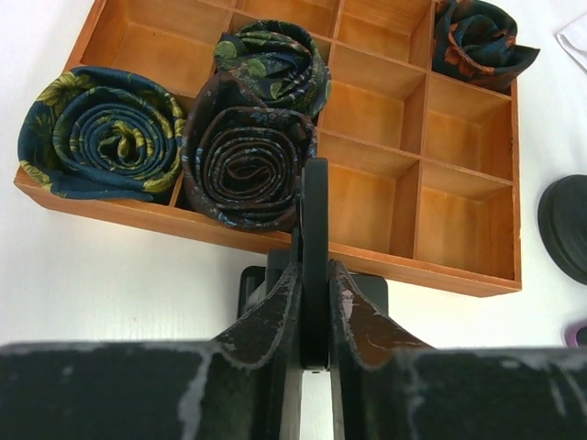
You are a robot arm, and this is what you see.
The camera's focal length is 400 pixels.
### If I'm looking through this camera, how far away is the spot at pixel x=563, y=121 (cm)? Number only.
40.8

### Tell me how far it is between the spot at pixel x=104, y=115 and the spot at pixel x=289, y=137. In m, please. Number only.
0.124

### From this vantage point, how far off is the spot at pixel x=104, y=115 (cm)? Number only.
27.2

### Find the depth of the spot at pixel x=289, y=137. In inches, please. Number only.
11.0

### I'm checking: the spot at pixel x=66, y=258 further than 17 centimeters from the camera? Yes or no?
Yes.

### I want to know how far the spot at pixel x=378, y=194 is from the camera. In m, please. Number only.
0.333

